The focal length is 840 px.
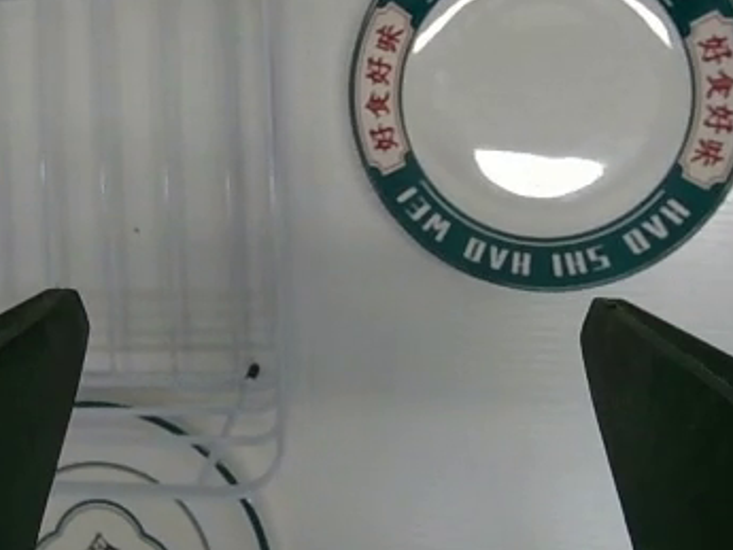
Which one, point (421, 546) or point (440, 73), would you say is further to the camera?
point (421, 546)

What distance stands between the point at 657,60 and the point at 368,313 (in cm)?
17.9

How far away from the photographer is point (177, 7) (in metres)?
0.396

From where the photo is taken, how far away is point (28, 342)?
0.408 ft

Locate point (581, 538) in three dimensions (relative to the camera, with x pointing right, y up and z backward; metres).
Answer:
(0.101, -0.123, -0.408)

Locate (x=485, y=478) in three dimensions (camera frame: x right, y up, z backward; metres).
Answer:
(0.056, -0.096, -0.409)

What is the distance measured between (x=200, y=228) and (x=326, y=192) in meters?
0.064

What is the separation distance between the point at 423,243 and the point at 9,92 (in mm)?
221

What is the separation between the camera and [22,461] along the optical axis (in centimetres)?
12.4

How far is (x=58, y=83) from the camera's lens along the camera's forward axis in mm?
405

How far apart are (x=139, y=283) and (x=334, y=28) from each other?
157mm

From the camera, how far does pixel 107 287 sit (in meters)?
0.415

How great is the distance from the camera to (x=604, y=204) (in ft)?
1.277

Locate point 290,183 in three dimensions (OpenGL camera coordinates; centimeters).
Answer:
(-3.7, 4.4, -40.1)

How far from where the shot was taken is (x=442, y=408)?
0.407 m

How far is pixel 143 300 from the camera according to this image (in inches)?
16.29

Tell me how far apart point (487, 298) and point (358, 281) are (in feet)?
0.202

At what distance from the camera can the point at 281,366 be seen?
410 mm

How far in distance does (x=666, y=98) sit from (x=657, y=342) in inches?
11.57

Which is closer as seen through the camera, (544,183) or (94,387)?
(544,183)
